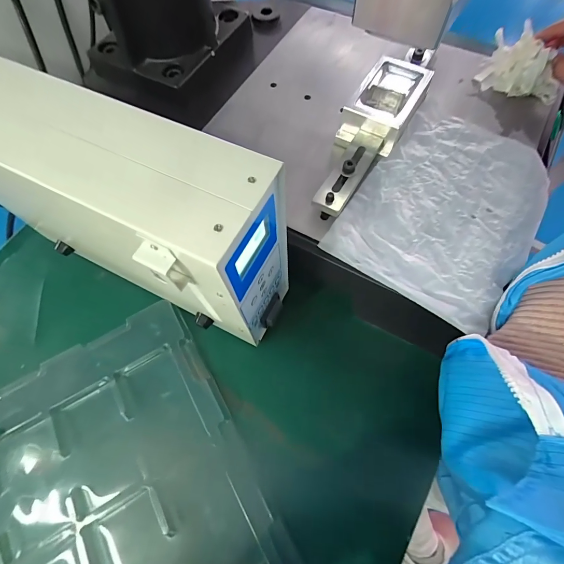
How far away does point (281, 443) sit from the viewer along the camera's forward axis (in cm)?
32.8

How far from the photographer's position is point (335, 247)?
31.8 centimetres

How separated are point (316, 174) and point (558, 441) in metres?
0.304

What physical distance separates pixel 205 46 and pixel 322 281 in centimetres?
32.6

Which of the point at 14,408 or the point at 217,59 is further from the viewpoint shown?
the point at 217,59

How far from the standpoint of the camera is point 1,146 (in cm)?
21.4

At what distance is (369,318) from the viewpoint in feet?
1.253

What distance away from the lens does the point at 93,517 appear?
303mm

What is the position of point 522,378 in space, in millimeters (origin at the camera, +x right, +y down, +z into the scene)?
(144, 58, 191)

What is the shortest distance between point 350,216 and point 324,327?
135mm

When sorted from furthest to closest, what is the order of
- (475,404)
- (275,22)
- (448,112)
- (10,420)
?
(275,22) → (448,112) → (10,420) → (475,404)

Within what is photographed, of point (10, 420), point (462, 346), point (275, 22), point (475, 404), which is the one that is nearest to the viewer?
point (475, 404)

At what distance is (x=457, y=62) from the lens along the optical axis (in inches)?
15.59

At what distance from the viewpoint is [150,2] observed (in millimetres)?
351

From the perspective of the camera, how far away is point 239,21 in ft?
1.394

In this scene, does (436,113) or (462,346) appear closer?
(462,346)

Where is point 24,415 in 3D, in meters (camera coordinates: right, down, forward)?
(-0.269, 0.140, 0.334)

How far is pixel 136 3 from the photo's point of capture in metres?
0.350

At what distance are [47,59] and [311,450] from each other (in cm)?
56.5

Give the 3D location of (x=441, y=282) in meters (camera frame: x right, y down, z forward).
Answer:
(0.151, 0.001, 0.301)

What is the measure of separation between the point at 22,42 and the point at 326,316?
47.5 cm

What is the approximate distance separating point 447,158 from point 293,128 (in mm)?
182

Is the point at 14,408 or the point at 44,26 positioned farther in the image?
the point at 44,26
